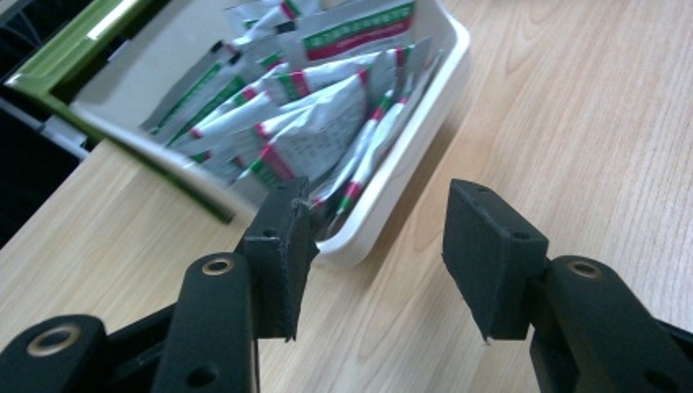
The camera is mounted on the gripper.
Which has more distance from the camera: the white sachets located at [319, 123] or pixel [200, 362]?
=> the white sachets located at [319, 123]
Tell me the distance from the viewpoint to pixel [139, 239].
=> 29.9 cm
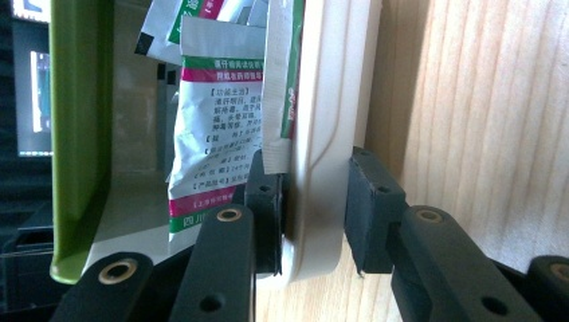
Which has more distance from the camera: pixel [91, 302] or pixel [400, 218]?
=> pixel [400, 218]
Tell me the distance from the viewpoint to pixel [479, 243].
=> 10.0 cm
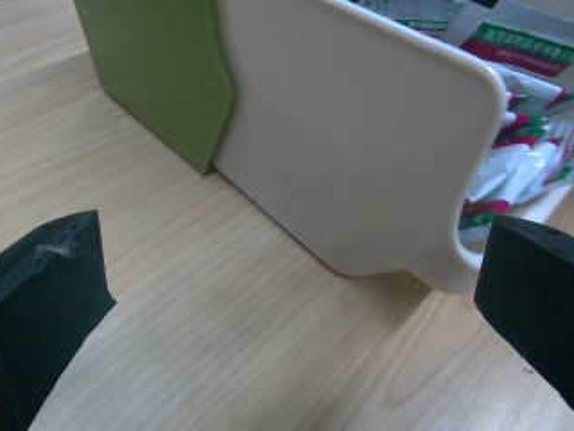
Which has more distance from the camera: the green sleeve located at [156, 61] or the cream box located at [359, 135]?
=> the green sleeve
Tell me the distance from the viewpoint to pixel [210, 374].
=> 14.9 cm
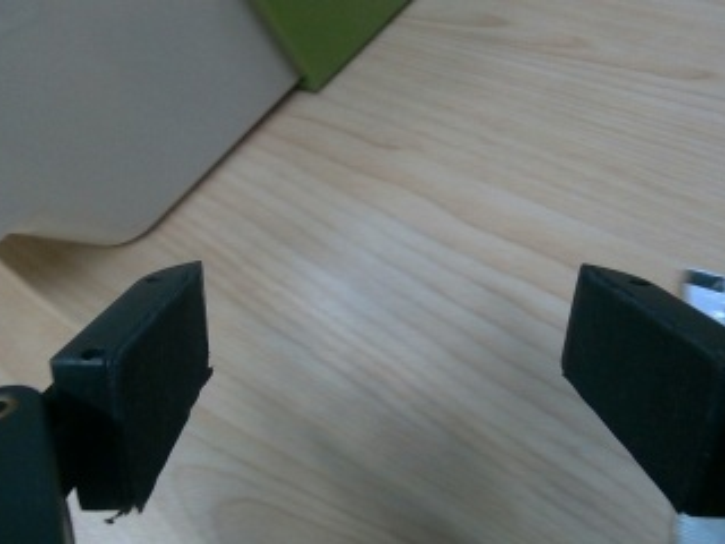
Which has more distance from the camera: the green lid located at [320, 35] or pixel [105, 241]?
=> the green lid located at [320, 35]
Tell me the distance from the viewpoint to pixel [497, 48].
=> 21.7 cm
